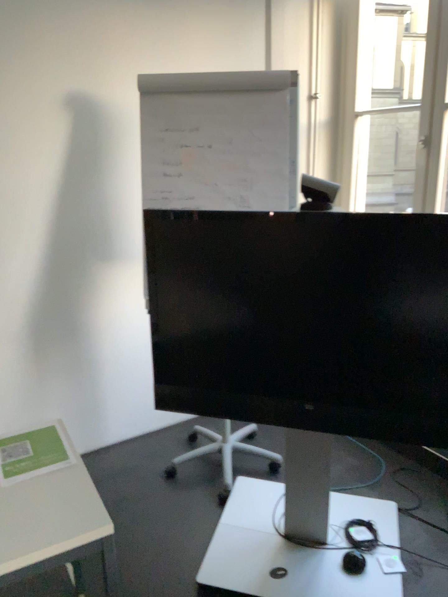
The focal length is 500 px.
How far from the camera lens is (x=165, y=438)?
2.88m

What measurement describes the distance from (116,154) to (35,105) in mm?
439

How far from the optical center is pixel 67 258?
2.51 metres

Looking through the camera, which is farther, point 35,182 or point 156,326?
point 35,182

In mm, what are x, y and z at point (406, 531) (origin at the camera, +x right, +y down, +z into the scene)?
(787, 1032, 2154)

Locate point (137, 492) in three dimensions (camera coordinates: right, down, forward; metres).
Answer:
(-0.42, 0.98, 2.45)

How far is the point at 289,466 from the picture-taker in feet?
6.68

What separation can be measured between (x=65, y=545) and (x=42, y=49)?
6.69 ft

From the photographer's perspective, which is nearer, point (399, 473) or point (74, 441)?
point (399, 473)

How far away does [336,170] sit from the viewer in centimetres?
319

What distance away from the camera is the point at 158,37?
2.51 meters

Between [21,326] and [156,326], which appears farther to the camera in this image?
[21,326]

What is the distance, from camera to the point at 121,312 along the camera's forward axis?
2.76 m

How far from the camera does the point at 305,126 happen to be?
3051 mm

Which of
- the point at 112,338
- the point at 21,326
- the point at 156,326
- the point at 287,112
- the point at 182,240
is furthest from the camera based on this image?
the point at 112,338

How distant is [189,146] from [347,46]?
1396 millimetres

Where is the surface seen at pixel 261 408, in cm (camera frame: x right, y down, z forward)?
(15, 45, 196)

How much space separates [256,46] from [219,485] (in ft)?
7.72

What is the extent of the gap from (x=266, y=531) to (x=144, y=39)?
2.36m

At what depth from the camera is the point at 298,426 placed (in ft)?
6.36

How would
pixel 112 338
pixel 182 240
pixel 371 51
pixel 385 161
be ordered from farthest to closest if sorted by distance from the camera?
pixel 385 161 → pixel 371 51 → pixel 112 338 → pixel 182 240

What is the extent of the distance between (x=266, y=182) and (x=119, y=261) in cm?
92

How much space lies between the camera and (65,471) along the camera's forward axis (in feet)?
4.66
